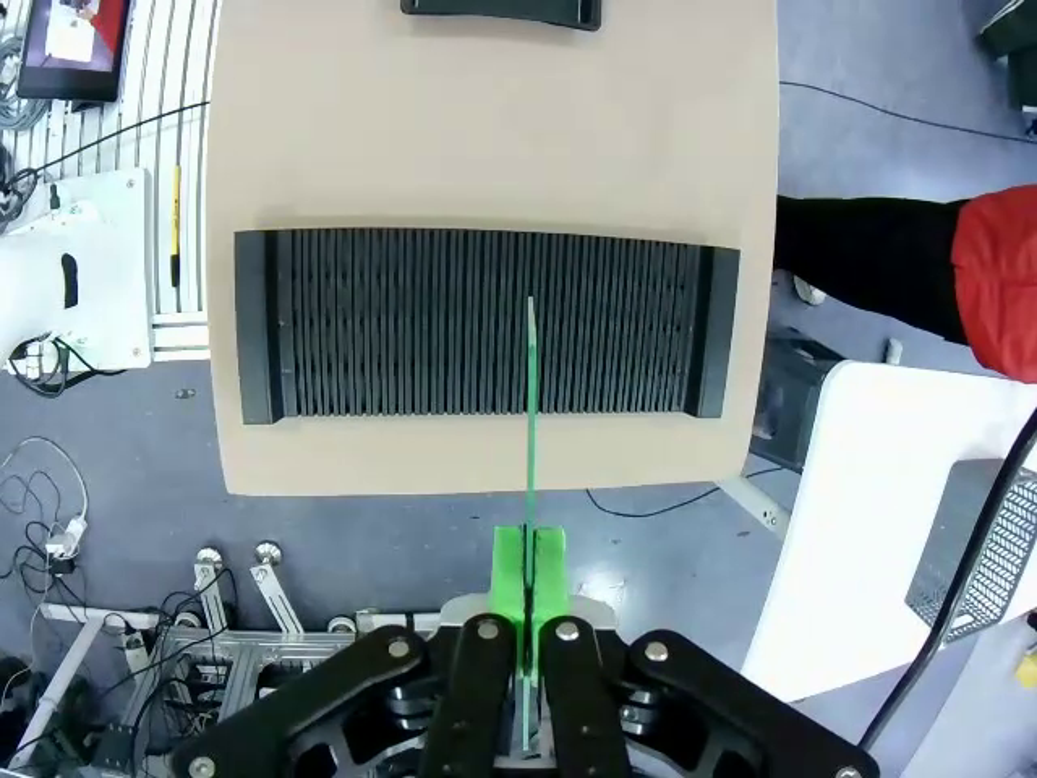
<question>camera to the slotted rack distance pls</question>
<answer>523 mm.</answer>
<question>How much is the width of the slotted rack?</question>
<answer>178 mm.</answer>
